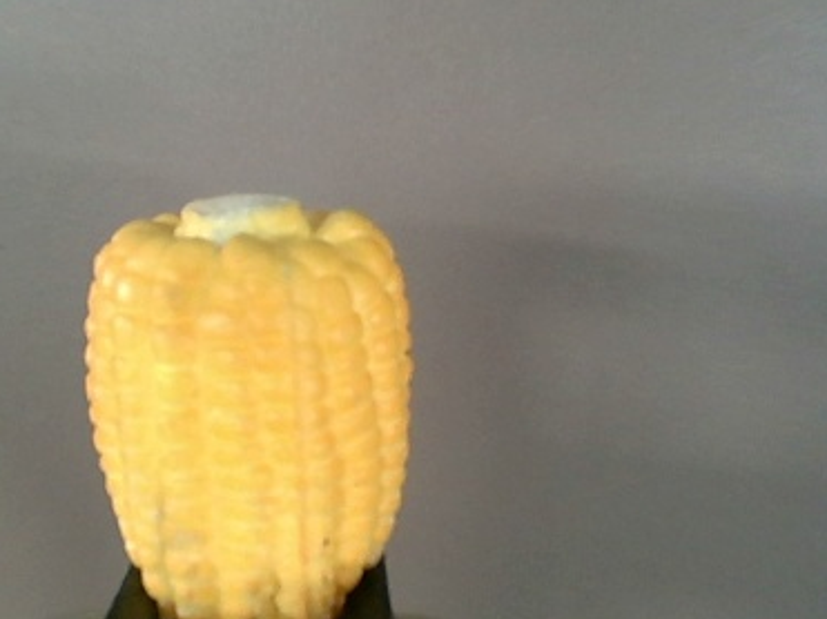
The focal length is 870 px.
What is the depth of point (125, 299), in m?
0.118
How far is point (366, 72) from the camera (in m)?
0.236
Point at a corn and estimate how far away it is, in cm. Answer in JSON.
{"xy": [246, 326], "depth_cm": 11.6}
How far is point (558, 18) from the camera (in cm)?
22.8
